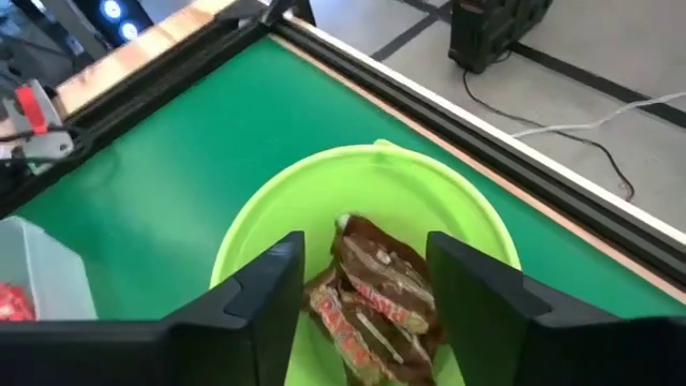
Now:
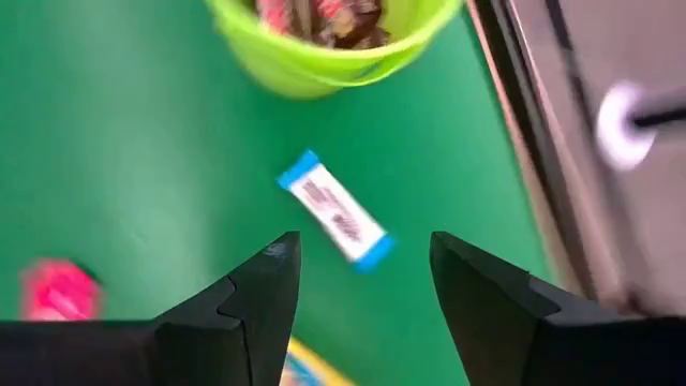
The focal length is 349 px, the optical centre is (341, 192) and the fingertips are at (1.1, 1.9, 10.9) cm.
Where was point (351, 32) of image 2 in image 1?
[427, 328]
